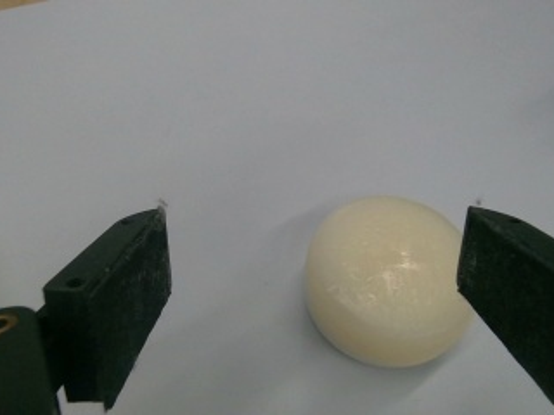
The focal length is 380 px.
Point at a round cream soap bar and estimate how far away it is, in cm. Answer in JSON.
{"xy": [388, 306], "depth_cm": 13.0}
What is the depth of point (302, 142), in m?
0.222
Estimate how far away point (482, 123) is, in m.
0.238
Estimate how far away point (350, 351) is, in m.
0.137
